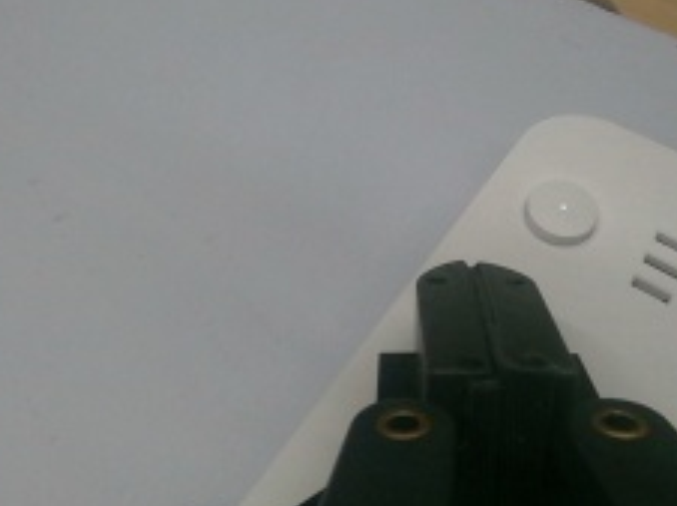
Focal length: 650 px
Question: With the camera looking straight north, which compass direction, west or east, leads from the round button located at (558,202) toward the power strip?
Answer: east

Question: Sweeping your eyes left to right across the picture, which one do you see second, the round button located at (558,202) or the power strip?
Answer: the power strip

